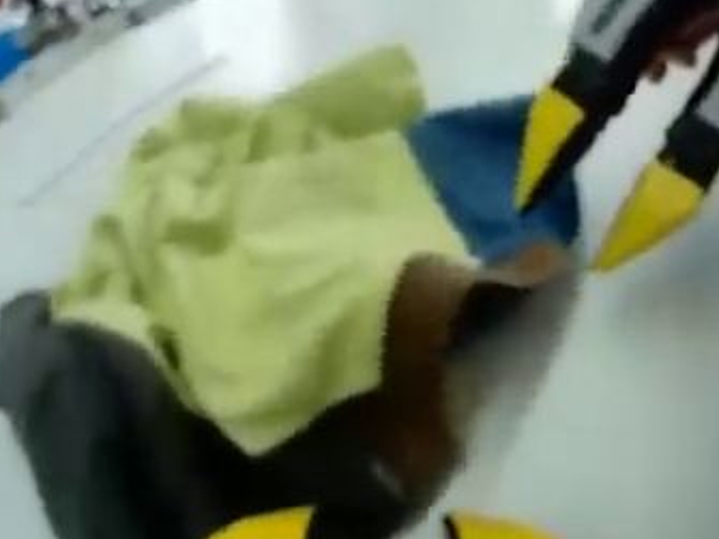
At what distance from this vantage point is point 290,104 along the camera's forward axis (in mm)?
245

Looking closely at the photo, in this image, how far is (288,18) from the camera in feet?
1.864

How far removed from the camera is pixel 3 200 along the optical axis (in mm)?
383

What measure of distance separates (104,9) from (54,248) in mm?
2545

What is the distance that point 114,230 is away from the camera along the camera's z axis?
0.602 ft

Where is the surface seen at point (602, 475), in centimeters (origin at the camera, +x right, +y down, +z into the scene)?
(7.7, 6.4, 12.0)

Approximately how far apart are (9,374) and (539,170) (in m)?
0.229

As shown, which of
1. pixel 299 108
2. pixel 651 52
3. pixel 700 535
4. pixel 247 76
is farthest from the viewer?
pixel 247 76

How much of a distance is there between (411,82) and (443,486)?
0.205m

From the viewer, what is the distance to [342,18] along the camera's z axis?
0.513 meters

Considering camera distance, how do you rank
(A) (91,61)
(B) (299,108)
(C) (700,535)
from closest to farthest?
(C) (700,535)
(B) (299,108)
(A) (91,61)

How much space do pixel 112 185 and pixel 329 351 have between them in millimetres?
284

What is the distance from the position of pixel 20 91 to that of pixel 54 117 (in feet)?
5.541

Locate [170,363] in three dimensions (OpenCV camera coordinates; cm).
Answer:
(-7.0, 3.3, 15.7)

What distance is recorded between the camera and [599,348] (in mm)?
152

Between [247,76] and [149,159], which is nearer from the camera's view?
[149,159]

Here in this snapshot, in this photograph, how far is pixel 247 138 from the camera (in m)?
0.245

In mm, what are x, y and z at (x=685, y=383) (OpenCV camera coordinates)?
(120, 39, 134)

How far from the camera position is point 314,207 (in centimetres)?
19.2

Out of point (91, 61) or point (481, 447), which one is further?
point (91, 61)

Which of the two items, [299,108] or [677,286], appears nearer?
[677,286]

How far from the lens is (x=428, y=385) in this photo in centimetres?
12.6

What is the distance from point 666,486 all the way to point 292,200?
0.179 meters
